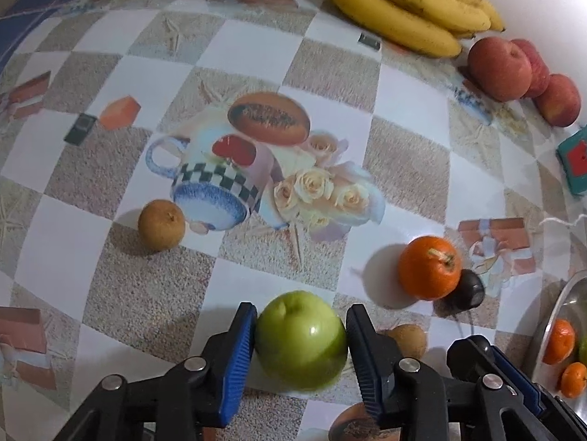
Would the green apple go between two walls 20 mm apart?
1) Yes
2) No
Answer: 2)
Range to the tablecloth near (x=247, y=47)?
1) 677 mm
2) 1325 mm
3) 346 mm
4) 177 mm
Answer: 4)
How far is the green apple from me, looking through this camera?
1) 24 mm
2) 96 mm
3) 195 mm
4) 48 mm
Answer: 2)
